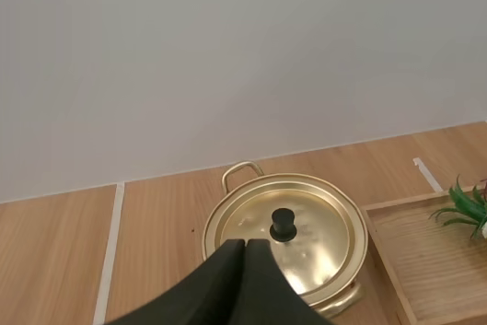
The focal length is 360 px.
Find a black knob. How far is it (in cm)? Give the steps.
Pixel: (284, 230)
Edges: (283, 208), (283, 241)
Size in the image = 241 - 208 = 33 px
Physical size ≈ 3.3 cm
Depth = focal length × physical size / size in the image = 360 × 3.3 / 33 = 36.0 cm
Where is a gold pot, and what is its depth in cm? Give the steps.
Pixel: (314, 229)
Edges: (222, 199), (360, 265)
Size in the image = √((360 - 222)² + (265 - 199)²) = 153 px
Physical size ≈ 16.7 cm
Depth = focal length × physical size / size in the image = 360 × 16.7 / 153 = 39.3 cm
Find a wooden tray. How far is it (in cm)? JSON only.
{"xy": [449, 281], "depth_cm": 39.2}
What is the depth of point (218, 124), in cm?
50.8
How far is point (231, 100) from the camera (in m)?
0.486
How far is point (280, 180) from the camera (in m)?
0.424
